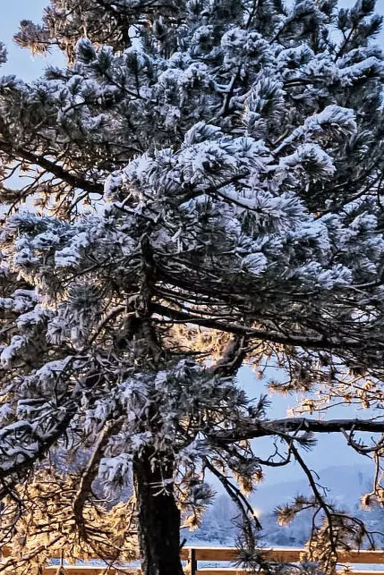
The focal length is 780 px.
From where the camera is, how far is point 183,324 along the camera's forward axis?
7.38 m

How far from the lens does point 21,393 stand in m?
5.30

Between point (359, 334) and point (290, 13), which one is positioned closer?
point (359, 334)

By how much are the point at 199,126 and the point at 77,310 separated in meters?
1.36

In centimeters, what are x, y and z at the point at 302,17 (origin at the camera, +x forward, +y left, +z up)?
(698, -94, 233)

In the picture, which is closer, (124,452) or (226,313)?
(124,452)

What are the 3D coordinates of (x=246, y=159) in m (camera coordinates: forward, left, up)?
(4.19, -0.28, 0.67)

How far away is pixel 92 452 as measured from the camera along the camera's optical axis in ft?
19.7

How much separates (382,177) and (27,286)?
10.1 feet

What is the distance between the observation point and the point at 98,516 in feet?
26.3

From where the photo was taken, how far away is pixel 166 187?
448 centimetres

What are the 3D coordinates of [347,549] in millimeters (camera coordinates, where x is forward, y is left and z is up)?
(7396, -1457, -2470)

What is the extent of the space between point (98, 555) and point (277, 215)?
503 cm

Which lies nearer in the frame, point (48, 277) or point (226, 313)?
point (48, 277)

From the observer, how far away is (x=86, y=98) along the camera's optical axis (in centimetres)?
567

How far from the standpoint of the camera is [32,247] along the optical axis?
4424 millimetres

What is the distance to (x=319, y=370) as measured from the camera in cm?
751

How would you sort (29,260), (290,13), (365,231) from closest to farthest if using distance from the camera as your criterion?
(29,260) < (365,231) < (290,13)

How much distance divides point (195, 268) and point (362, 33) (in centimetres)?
335

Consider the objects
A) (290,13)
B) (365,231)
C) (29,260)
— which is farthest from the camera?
(290,13)

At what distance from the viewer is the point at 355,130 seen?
5.83 meters

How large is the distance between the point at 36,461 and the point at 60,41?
4.33 metres

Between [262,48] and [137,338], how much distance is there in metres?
2.19
